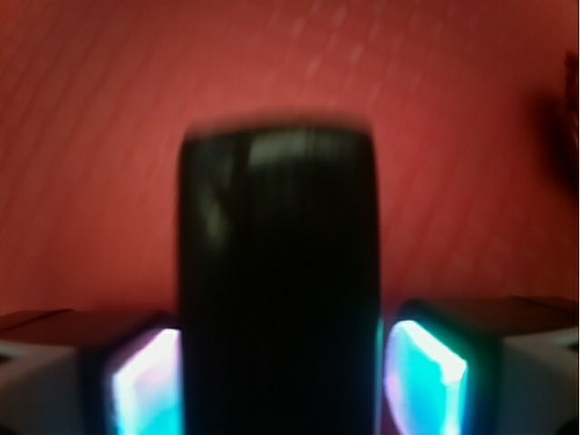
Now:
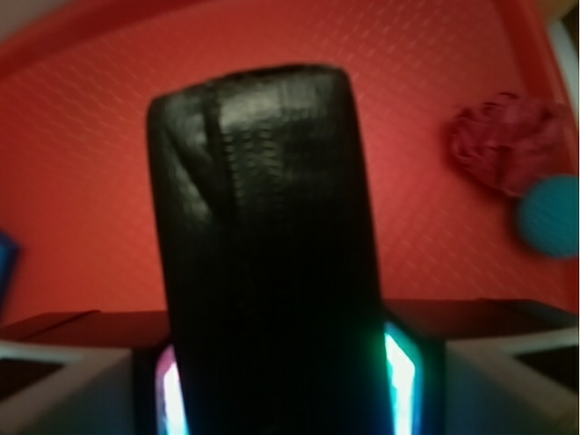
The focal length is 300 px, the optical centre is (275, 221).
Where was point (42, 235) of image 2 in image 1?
out of view
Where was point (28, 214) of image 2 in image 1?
out of view
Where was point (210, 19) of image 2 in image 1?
out of view
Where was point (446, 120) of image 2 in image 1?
[529, 98]
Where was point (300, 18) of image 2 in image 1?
out of view
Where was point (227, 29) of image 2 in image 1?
out of view
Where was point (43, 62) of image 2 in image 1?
out of view
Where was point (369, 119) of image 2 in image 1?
[392, 104]
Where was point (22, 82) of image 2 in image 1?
out of view
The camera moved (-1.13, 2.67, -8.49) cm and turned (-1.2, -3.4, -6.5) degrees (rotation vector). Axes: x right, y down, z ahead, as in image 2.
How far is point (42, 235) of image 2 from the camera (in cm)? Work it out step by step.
Match in image 1: out of view, so can't triangulate
Depth ~ 17.2 cm
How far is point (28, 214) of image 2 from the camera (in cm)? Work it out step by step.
Match in image 1: out of view, so can't triangulate
Depth ~ 17.3 cm
